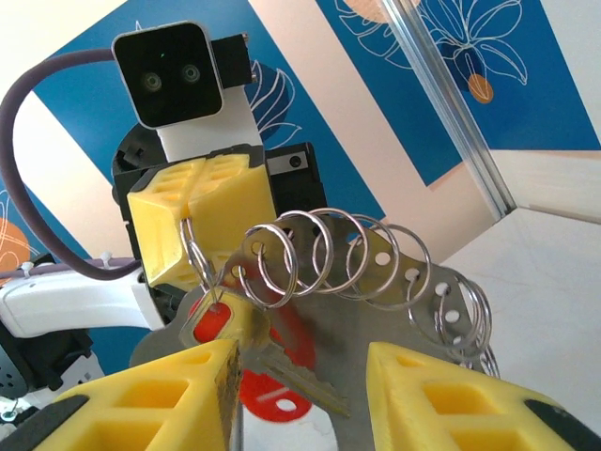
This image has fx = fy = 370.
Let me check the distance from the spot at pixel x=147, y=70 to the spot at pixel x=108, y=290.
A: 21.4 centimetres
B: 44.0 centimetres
A
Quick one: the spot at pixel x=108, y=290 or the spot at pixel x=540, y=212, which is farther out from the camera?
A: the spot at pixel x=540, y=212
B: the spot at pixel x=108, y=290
A
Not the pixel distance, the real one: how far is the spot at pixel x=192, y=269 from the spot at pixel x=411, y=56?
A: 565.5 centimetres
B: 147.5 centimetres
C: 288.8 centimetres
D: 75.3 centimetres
D
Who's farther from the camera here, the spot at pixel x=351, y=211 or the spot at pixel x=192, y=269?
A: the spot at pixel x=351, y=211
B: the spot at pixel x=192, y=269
A
